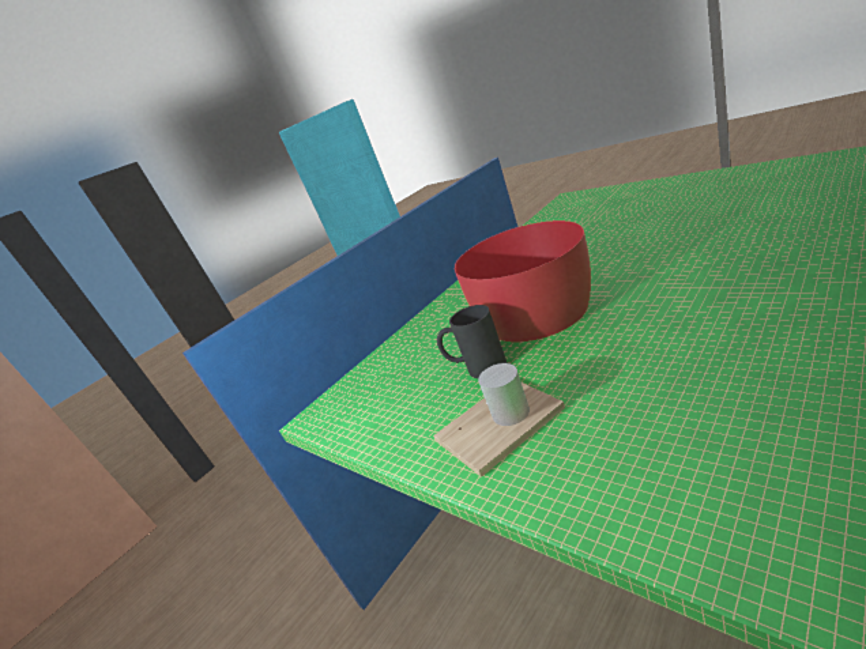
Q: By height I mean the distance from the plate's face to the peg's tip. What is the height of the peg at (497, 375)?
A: 0.066m
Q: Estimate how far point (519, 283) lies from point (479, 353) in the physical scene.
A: 0.128m
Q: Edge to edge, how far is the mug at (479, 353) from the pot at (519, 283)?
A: 0.023m
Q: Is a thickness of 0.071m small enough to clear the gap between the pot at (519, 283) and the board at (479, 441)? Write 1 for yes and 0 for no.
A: 1
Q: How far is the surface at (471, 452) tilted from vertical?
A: 89 deg
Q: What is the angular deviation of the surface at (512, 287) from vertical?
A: 1 deg
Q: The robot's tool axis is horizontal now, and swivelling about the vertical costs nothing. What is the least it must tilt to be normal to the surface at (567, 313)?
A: 15 deg
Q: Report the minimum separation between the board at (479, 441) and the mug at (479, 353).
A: 0.043m
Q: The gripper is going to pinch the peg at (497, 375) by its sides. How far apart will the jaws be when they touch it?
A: 0.054m
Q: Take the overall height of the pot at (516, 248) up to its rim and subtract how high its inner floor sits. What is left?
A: 0.130m
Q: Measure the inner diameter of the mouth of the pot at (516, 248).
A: 0.235m
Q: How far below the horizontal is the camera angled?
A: 25 deg
